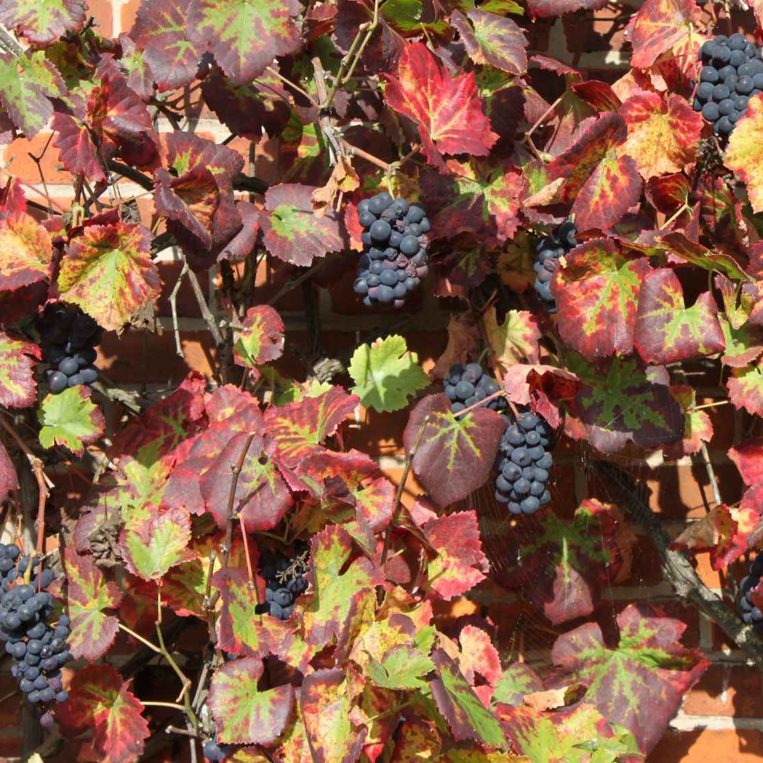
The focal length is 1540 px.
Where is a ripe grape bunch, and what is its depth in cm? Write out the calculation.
Position in the image: (30, 624)
Edges: (5, 545), (52, 722)
Size in pixels = √((52 - 5)² + (722 - 545)²) = 183 px
Physical size ≈ 17.5 cm
Depth = focal length · physical size / size in pixels = 1540 · 17.5 / 183 = 147.3 cm
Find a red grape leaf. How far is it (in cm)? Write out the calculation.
Position in the image: (634, 669)
Edges: (563, 635), (683, 696)
Size in pixels = √((683 - 563)² + (696 - 635)²) = 135 px
Physical size ≈ 14.2 cm
Depth = focal length · physical size / size in pixels = 1540 · 14.2 / 135 = 162.0 cm
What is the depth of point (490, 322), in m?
1.573
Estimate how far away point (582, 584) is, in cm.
165.5
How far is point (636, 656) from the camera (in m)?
1.642
